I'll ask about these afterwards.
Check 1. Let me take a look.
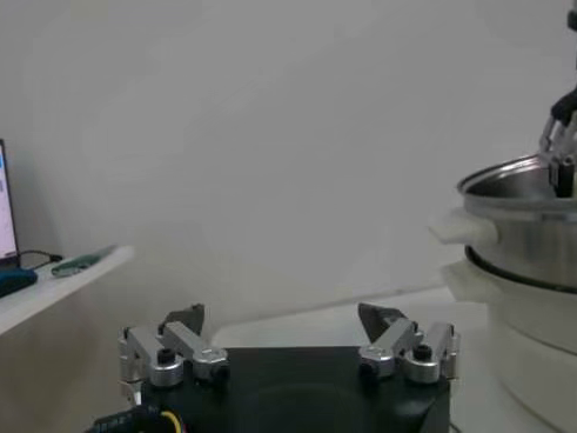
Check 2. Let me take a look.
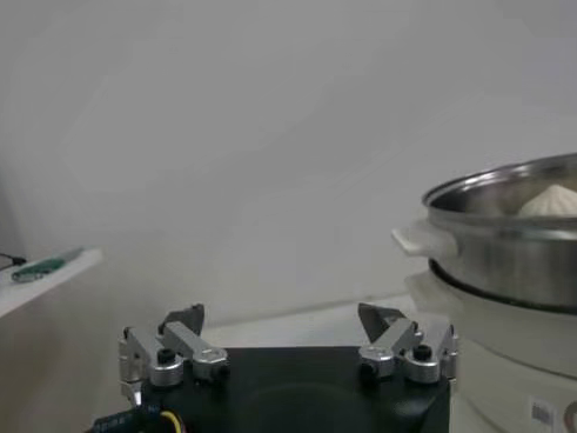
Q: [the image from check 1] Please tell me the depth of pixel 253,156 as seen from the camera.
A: approximately 70.6 centimetres
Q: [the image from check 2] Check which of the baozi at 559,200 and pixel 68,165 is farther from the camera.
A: pixel 68,165
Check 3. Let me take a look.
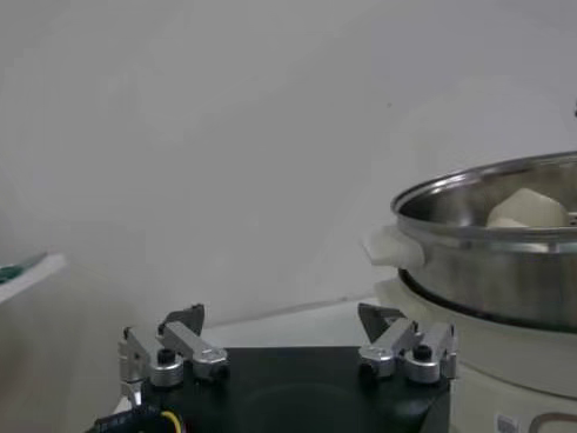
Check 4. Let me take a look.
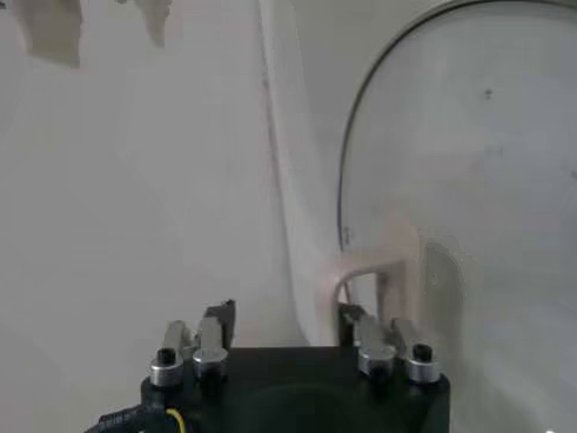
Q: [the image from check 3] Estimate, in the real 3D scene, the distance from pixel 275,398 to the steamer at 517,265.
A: approximately 20.5 centimetres
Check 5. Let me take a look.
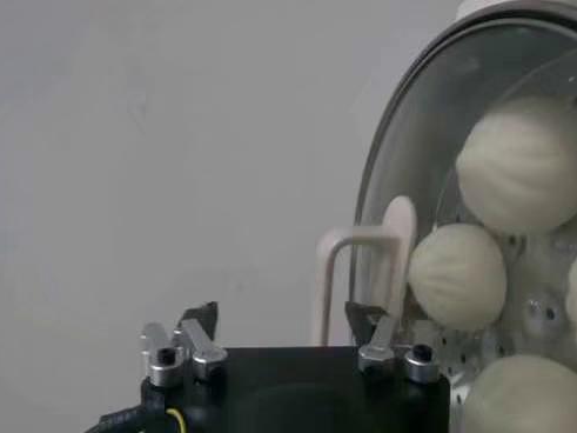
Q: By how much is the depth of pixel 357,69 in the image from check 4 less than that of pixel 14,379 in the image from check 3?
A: 49.1 centimetres
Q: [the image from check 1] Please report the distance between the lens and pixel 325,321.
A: approximately 66.7 centimetres
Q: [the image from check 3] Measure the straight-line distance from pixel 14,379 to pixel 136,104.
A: approximately 61.9 centimetres
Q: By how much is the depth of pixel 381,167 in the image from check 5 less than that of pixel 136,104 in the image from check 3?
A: 33.5 centimetres
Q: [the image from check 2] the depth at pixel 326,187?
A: approximately 69.7 centimetres
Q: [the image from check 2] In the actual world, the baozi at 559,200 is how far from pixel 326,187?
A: approximately 34.9 centimetres
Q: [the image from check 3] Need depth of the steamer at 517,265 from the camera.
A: approximately 26.8 centimetres
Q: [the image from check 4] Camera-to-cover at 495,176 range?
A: approximately 16.2 centimetres
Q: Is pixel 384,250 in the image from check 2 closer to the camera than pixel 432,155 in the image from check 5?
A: no
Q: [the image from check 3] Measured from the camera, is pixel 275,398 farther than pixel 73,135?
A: no
